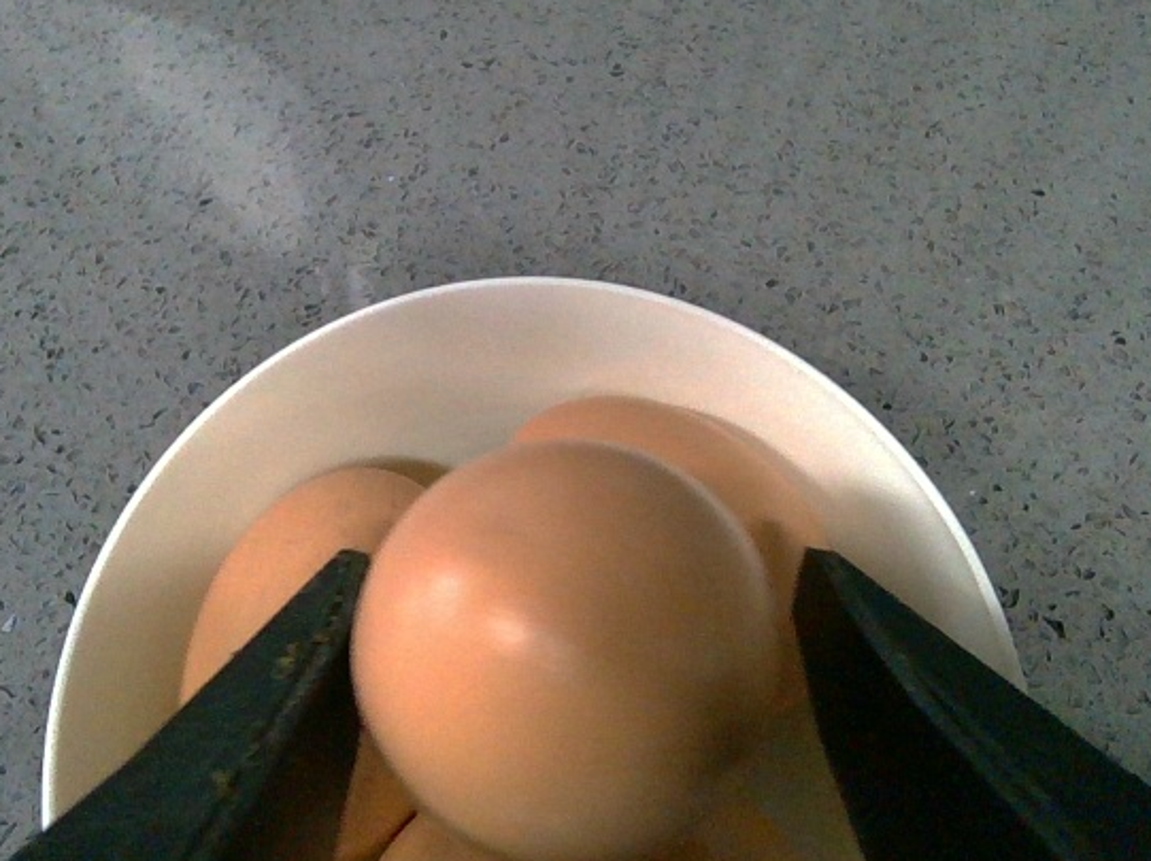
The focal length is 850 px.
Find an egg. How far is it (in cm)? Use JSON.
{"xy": [569, 630], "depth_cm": 7.2}
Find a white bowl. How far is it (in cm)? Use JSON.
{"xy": [426, 375], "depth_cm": 13.5}
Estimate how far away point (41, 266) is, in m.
0.200
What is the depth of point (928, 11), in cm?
23.7
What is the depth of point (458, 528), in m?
0.078
